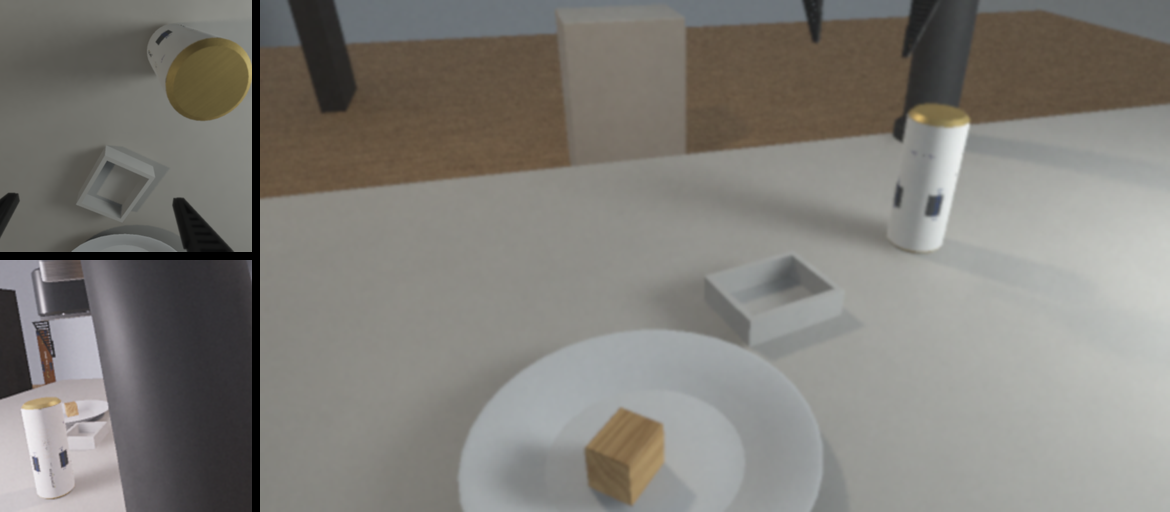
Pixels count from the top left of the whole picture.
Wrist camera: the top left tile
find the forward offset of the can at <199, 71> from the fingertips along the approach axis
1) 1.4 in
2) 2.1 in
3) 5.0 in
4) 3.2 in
2
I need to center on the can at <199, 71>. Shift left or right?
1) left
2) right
2
